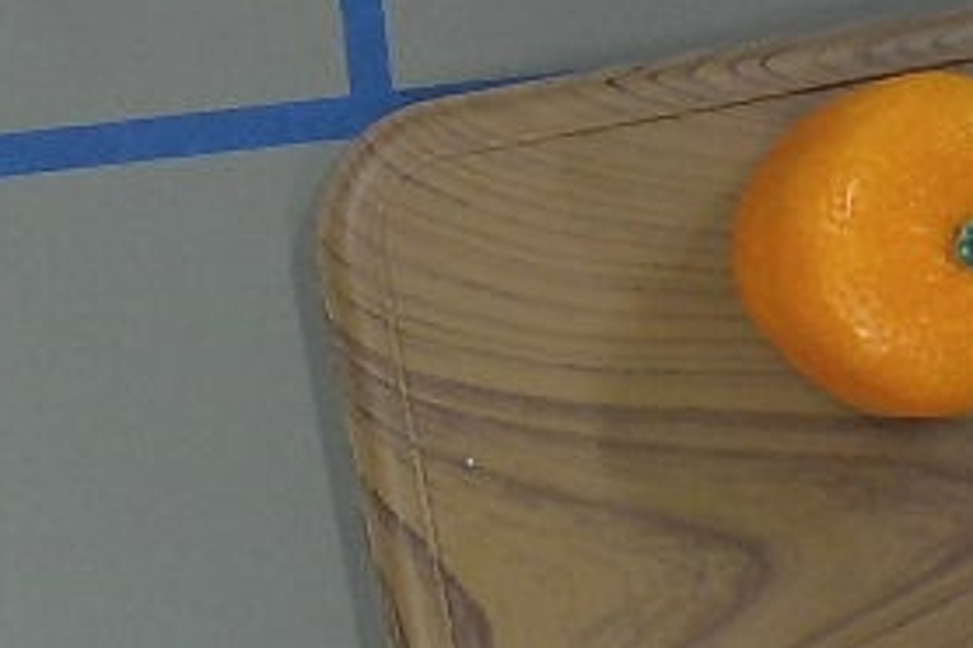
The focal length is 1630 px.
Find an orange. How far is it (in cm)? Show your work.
Pixel: (929, 225)
Endpoints: (927, 75), (927, 415)
Span in the image = 415 − 75 = 340 px
True span ≈ 7.0 cm
Distance = focal length × true span / span in the image = 1630 × 7.0 / 340 = 33.6 cm
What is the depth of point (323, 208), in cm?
37.4
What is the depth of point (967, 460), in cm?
36.5
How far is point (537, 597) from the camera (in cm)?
36.4
